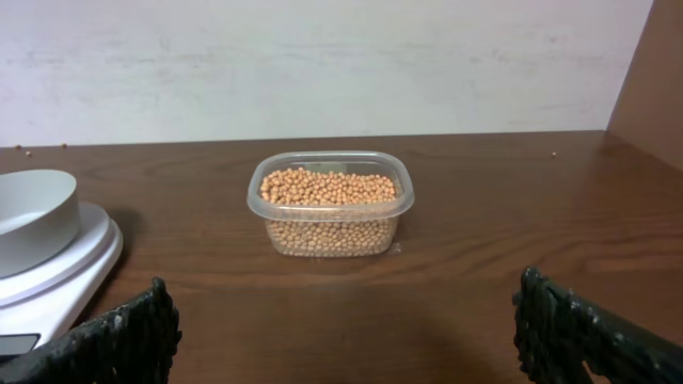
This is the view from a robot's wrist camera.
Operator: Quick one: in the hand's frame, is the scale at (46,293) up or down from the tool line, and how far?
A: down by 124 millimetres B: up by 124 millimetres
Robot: A
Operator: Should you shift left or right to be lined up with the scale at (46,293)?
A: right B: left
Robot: B
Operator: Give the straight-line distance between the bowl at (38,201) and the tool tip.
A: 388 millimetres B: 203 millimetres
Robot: A
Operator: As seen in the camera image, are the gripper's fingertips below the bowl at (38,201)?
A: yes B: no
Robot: A
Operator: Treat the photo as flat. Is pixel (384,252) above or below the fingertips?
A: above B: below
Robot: A
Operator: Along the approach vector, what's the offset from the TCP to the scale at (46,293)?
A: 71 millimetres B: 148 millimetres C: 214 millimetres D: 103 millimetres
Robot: B
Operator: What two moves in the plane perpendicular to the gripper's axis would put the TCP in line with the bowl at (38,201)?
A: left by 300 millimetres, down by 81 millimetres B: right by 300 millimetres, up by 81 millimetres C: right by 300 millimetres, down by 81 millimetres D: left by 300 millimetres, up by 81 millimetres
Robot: A
